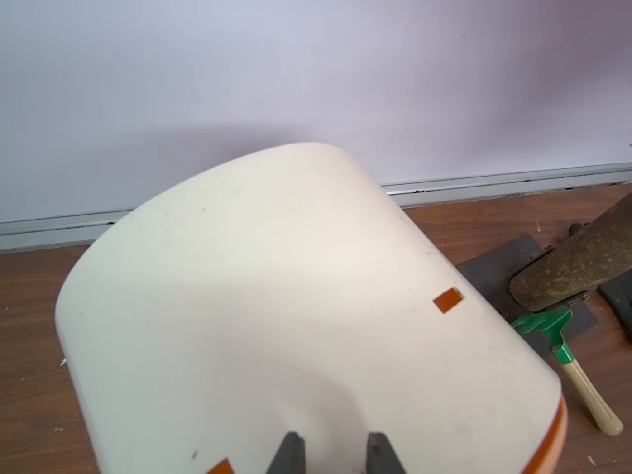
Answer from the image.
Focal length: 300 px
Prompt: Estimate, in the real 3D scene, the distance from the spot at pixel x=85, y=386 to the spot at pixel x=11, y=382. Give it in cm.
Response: 30.2 cm

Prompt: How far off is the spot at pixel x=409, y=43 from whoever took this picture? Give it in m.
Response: 0.294 m

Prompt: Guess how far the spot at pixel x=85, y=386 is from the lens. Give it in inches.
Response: 4.8 in

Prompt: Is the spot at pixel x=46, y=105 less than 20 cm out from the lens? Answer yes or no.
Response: No

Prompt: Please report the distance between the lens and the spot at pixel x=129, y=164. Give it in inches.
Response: 14.0 in

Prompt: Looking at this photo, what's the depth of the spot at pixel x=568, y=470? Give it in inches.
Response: 11.9 in

